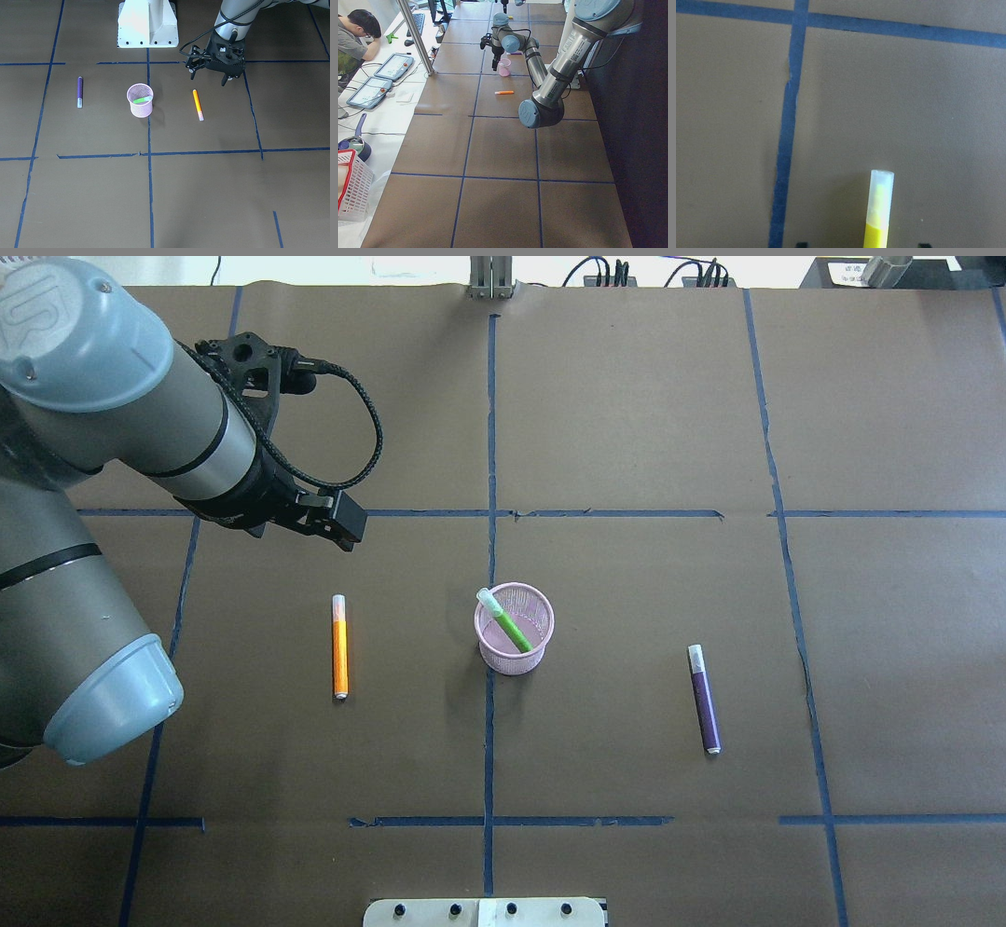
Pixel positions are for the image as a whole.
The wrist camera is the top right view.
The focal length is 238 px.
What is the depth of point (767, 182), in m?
0.169
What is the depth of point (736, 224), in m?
0.169
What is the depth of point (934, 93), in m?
0.170
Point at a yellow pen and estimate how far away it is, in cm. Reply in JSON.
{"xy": [878, 207], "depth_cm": 15.8}
